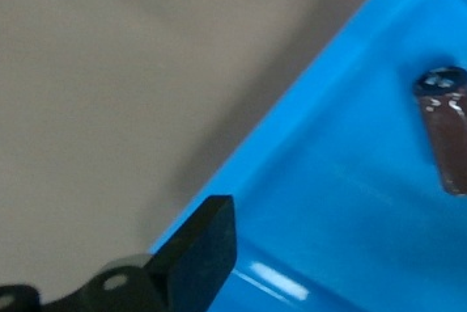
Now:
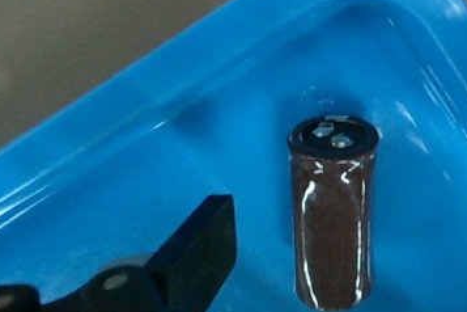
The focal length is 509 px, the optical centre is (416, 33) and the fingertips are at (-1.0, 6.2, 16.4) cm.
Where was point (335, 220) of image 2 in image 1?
[454, 133]
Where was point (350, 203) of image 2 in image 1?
[461, 121]
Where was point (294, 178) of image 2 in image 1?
[422, 113]
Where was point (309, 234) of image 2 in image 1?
[439, 145]
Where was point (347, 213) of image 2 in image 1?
[461, 127]
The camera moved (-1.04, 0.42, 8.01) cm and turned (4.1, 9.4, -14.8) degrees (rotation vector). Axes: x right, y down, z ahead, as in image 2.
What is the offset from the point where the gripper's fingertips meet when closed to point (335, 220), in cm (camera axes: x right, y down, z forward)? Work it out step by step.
Match in image 1: (454, 133)
Lens distortion: small
Corrected for the turn = (454, 133) rotated by (-4.1, -9.4, 14.8) degrees = (339, 167)
Disparity in y = 167 - 220 = -53 px
Pixels from centre = 167 - 33 = 134 px
Depth = (focal length · move down - pixels from centre · move ahead) / disparity = (509 · 0.42 - 134 · 8.01) / (-53) = (213.78 - 1073.34) / (-53) = -859.56 / (-53) = 16.2 cm
Right of the camera = (x - centre x) · depth / focal length = (335 - 416) · 16.2 / 509 = -2.6 cm
Down from the camera = (y - centre y) · depth / focal length = (220 - 33) · 16.2 / 509 = 6.0 cm
Offset = (right, down, depth) - fingertips = (-2.6, 6.0, 16.2) - (-1.0, 6.2, 16.4) = (-1.6, -0.2, -0.2) cm
Between the fingers? yes
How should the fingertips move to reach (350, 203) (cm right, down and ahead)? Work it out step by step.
Match in image 1: (461, 121)
Lens distortion: small
Corrected for the turn = (461, 121) rotated by (-4.1, -9.4, 14.8) degrees = (349, 157)
Disparity in y = 157 - 203 = -46 px
Pixels from centre = 157 - 33 = 124 px
Depth = (focal length · move down - pixels from centre · move ahead) / disparity = (509 · 0.42 - 124 · 8.01) / (-46) = (213.78 - 993.24) / (-46) = -779.46 / (-46) = 16.9 cm
Right of the camera = (x - centre x) · depth / focal length = (350 - 416) · 16.9 / 509 = -2.2 cm
Down from the camera = (y - centre y) · depth / focal length = (203 - 33) · 16.9 / 509 = 5.6 cm
Offset = (right, down, depth) - fingertips = (-2.2, 5.6, 16.9) - (-1.0, 6.2, 16.4) = (-1.2, -0.6, 0.5) cm
Between the fingers? maybe
